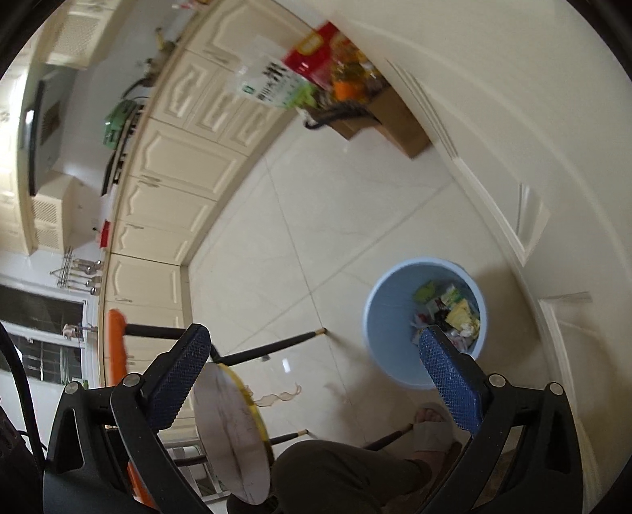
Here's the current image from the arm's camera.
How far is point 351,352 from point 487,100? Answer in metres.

0.770 m

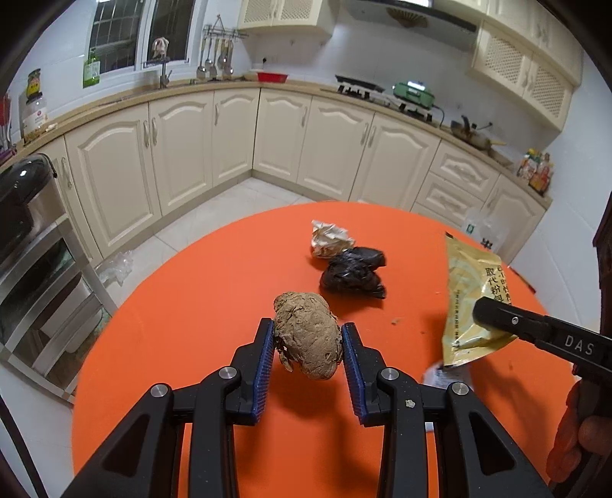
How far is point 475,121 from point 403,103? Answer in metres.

0.625 m

